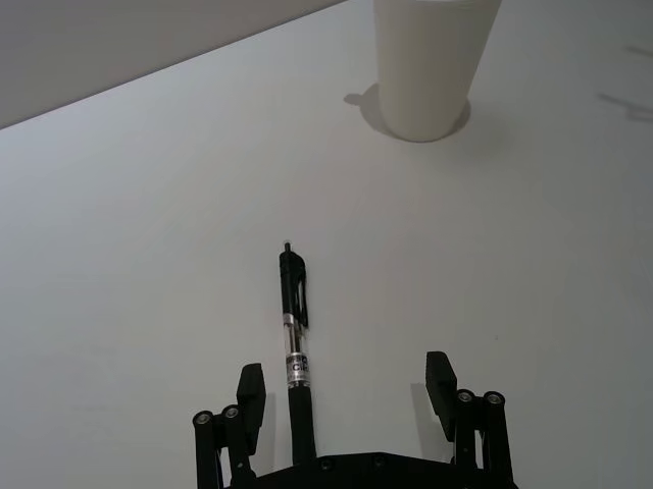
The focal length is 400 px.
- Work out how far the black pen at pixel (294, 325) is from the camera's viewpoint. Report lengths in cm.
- Approximately 22.0 cm
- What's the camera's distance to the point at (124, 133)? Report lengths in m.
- Approximately 0.335 m
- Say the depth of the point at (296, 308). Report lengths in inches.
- Approximately 8.9 in
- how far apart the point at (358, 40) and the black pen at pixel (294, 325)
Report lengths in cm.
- Approximately 32.1 cm
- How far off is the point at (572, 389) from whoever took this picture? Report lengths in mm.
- Approximately 202 mm
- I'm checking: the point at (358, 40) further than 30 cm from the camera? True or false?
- True
